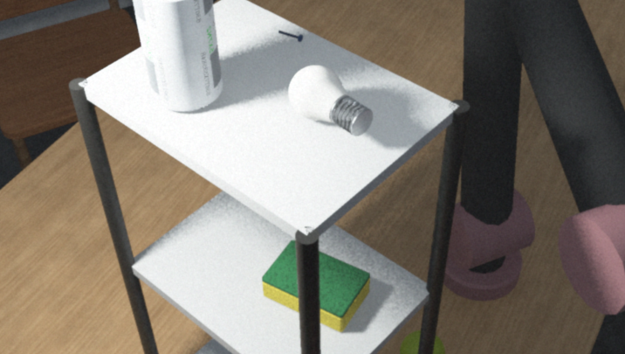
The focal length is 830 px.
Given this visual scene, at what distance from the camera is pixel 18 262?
4.199 ft

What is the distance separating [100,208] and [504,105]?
0.686 meters

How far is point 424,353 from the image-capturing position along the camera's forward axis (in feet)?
3.182

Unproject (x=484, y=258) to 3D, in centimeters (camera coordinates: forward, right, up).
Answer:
(115.2, 23.7, -11.2)

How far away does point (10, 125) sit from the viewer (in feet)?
6.650

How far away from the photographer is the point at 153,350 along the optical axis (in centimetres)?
104.0

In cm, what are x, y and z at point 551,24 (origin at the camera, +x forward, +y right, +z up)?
(82.1, 23.4, 15.0)

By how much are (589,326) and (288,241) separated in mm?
497

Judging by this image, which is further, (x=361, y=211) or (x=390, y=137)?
(x=361, y=211)

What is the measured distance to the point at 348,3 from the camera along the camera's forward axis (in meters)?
1.780

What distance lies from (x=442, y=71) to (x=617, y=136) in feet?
2.800

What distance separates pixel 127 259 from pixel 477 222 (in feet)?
1.595

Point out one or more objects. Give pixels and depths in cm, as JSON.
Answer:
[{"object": "sponge", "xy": [334, 286], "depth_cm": 86.2}, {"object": "bulb", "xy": [327, 100], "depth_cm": 67.5}]

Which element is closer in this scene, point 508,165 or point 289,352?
point 289,352

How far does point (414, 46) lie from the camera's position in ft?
5.460

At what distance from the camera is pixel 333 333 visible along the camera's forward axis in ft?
2.815

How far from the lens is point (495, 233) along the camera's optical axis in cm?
114.3
